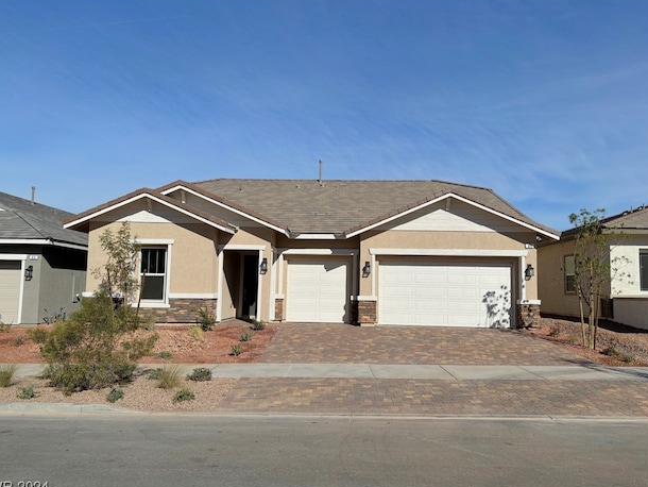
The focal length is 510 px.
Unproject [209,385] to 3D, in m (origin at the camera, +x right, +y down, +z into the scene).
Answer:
(-2.21, 2.75, 9.87)

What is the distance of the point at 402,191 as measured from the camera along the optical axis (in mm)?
23187

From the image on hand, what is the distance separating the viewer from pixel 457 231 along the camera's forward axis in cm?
1752

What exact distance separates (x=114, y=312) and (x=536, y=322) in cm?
1318

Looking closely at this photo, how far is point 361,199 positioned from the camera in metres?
22.2

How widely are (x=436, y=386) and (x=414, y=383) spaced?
450 millimetres

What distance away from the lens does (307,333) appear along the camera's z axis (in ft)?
51.5

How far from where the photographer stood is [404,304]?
17593 mm

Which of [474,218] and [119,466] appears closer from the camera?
[119,466]

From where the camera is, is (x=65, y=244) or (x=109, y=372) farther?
(x=65, y=244)

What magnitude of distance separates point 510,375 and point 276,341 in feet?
21.1

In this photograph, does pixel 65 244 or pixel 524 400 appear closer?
pixel 524 400

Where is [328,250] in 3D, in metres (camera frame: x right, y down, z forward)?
(0.17, 0.25, 18.34)

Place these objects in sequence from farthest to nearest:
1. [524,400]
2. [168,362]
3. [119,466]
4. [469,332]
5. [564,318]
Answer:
[564,318] > [469,332] > [168,362] > [524,400] > [119,466]

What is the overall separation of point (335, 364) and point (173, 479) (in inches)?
277

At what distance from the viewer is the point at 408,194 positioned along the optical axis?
22921 millimetres

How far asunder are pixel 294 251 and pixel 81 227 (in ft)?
24.2

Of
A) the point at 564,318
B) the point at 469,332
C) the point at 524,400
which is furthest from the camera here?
the point at 564,318

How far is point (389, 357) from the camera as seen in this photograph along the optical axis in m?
12.8

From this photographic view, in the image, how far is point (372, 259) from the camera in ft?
57.3

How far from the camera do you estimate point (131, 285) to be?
14.4 m

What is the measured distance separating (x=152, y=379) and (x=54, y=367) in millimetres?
1819

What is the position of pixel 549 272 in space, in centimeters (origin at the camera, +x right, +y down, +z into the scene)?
(1057, 137, 2396)
